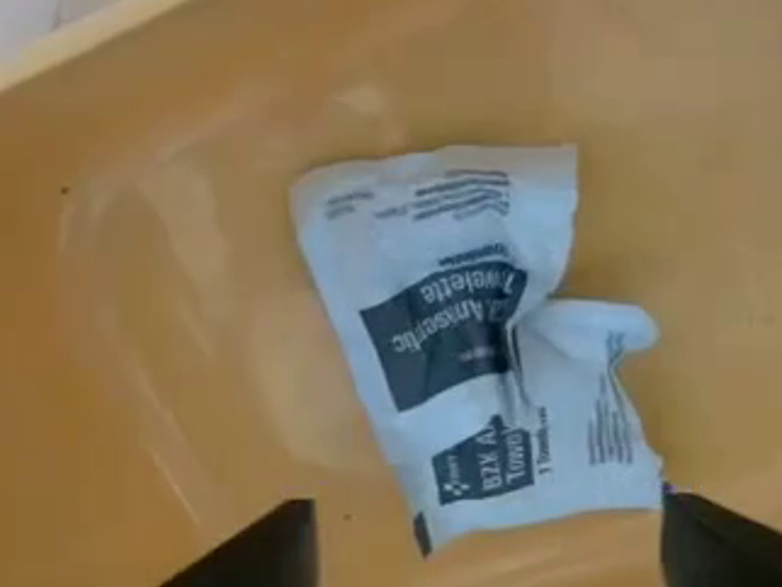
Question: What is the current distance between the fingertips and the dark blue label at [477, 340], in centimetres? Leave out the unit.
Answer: 4.1

